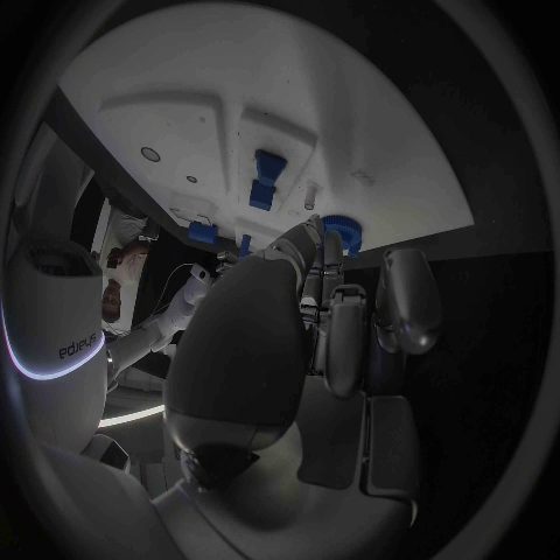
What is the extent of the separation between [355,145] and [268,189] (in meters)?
0.082

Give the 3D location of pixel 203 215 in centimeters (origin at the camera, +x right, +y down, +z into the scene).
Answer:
(-11.7, -7.8, 21.0)

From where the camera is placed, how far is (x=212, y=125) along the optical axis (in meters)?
0.082

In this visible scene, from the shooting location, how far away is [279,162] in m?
0.104

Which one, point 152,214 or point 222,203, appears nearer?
point 222,203

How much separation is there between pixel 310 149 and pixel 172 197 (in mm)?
223

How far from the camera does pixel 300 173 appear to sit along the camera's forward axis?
118mm

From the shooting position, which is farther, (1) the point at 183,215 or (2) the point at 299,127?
(1) the point at 183,215

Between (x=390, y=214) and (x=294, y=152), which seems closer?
(x=294, y=152)

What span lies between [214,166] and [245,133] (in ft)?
0.172

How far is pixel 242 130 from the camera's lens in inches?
3.37

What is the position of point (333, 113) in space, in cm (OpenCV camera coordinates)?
(3.0, -8.0, 7.1)

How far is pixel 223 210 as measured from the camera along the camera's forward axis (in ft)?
0.778

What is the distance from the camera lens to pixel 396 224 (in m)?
0.151

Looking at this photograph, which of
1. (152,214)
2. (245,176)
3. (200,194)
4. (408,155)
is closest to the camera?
(408,155)

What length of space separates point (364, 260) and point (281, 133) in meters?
0.287

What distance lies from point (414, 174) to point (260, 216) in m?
0.198

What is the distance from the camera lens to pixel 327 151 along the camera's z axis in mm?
99

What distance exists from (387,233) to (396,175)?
97 millimetres

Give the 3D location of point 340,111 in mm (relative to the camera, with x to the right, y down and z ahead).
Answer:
(33, -79, 68)

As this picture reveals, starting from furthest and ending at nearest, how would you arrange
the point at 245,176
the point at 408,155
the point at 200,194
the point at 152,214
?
the point at 152,214, the point at 200,194, the point at 245,176, the point at 408,155

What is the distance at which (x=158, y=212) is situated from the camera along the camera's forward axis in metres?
0.318

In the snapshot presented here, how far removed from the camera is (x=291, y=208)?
0.625 feet
